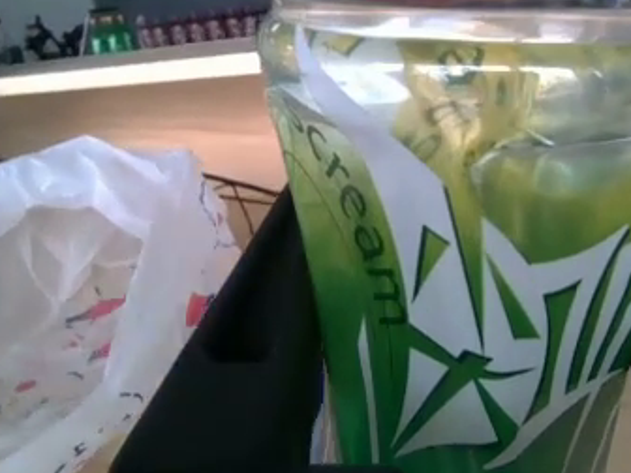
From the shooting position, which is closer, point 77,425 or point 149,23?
point 77,425

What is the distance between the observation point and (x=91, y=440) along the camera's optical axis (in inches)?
12.72

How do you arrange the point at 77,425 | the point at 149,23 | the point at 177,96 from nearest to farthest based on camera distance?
1. the point at 77,425
2. the point at 177,96
3. the point at 149,23

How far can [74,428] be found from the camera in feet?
1.029

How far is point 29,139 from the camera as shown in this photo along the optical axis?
35.56 inches

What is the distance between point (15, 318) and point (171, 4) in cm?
195.1

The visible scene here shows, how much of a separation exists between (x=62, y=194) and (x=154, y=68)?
18.3 centimetres

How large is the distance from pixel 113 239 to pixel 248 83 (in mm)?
226

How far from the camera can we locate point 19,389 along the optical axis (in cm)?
48.1

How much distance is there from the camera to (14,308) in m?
0.554

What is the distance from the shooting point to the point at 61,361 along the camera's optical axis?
1.646 feet

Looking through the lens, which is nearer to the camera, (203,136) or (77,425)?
(77,425)

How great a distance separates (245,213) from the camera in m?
0.678

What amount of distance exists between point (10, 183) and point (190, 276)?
0.180 meters

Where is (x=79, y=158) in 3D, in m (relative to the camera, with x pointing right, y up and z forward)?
(-0.180, 0.062, 0.513)

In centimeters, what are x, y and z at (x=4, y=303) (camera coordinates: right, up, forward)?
(-24.6, -5.2, 54.9)

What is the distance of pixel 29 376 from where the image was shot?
495 mm

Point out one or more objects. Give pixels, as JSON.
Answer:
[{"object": "bottle", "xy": [481, 239]}]
